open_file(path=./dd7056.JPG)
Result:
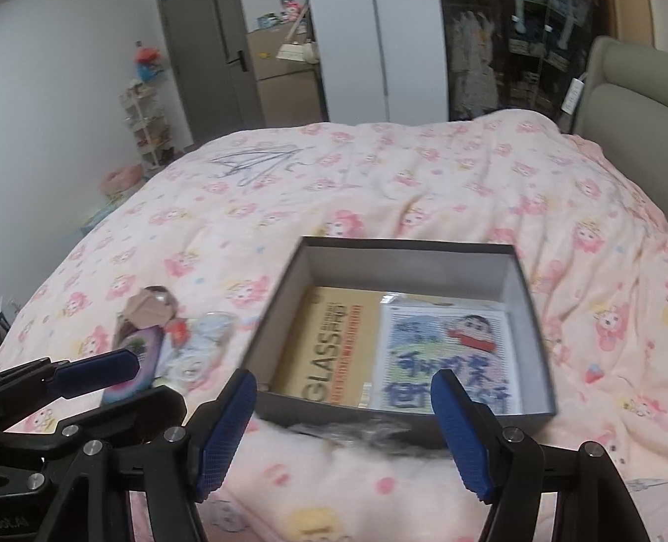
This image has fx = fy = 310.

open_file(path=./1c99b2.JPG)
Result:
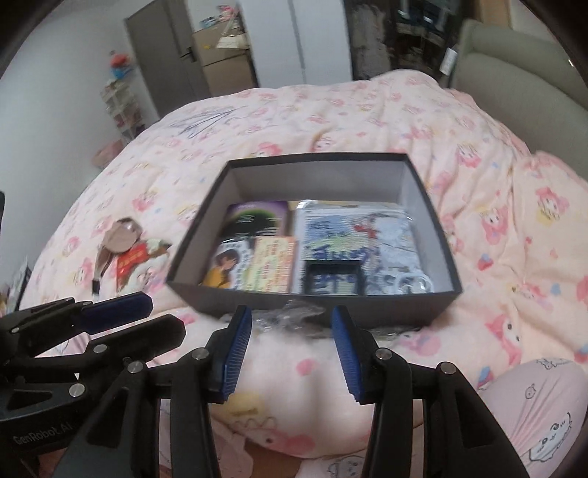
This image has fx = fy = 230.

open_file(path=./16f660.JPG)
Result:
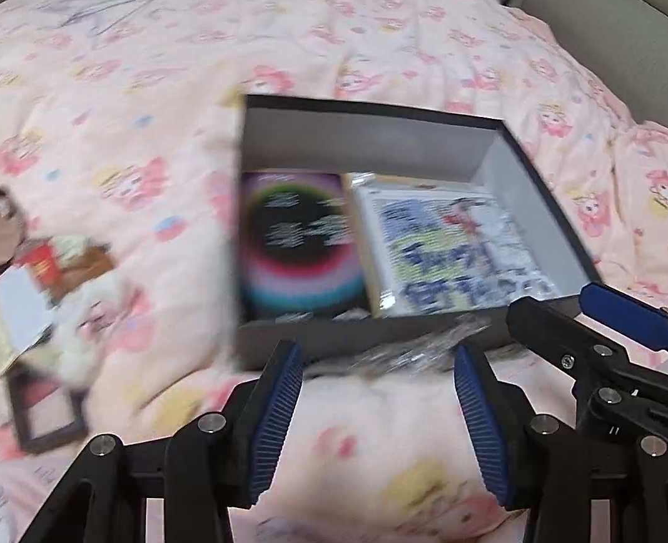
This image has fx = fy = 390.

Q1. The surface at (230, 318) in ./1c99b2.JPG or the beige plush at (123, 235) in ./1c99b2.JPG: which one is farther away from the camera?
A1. It's the beige plush at (123, 235) in ./1c99b2.JPG.

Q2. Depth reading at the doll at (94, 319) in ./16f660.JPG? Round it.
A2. Its depth is about 25 cm.

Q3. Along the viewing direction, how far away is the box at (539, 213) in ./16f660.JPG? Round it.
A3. That's 35 cm.

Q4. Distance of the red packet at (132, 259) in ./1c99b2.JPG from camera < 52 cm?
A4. yes

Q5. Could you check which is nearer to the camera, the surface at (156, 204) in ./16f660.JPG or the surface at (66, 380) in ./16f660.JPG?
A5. Going with the surface at (66, 380) in ./16f660.JPG.

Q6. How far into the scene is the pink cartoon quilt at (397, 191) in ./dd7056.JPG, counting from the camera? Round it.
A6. It's about 64 cm away.

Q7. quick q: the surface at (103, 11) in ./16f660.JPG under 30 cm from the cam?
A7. no

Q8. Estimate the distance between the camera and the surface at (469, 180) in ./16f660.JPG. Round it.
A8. 46 cm, roughly.

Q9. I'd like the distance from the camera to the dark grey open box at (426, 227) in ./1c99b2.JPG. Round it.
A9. I'd estimate 24 cm.

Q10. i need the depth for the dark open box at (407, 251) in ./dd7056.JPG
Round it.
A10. I'd estimate 39 cm.

